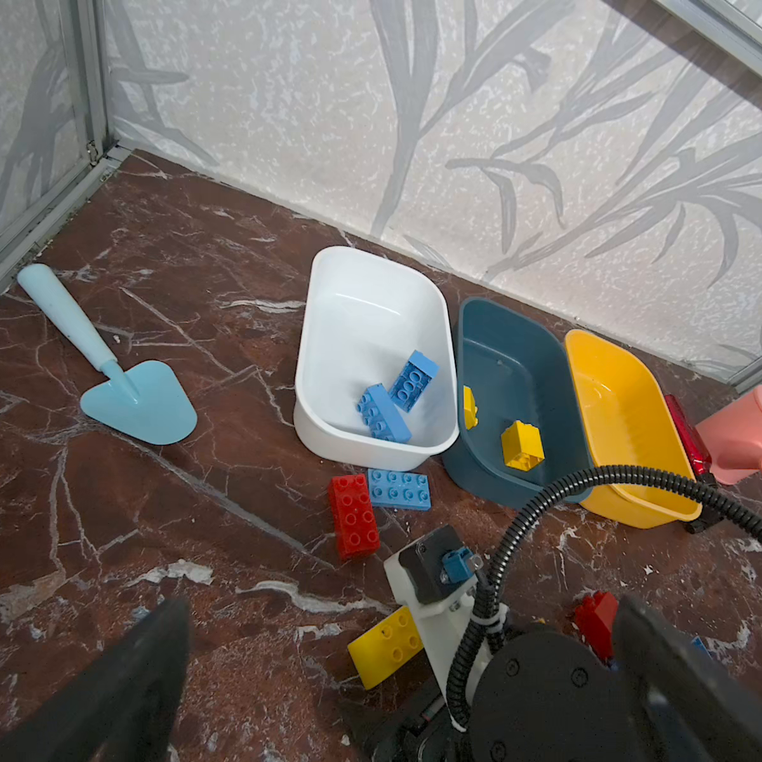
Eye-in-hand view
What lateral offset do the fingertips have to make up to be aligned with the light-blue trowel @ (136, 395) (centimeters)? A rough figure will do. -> 22 centimeters left.
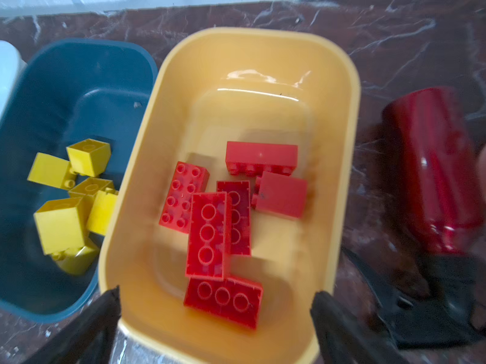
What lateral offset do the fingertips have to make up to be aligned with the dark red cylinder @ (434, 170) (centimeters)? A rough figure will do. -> 17 centimeters right.
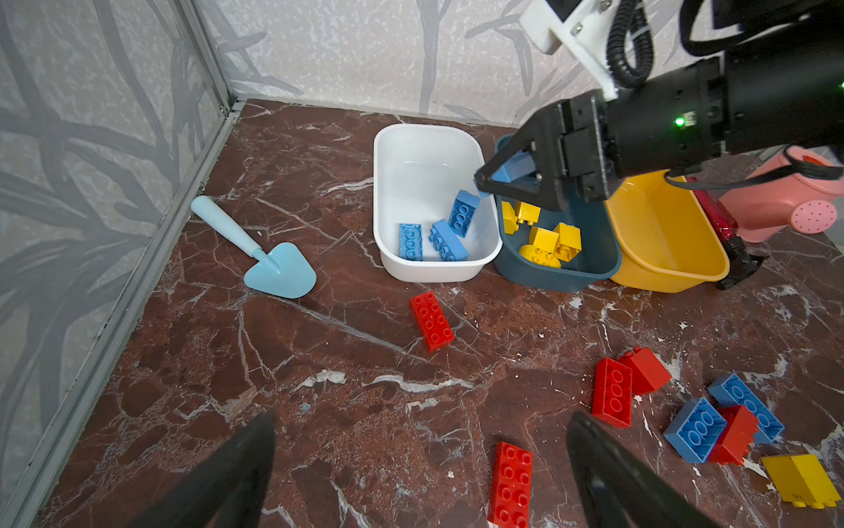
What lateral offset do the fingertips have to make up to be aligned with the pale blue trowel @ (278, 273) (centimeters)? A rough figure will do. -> 18 centimeters left.
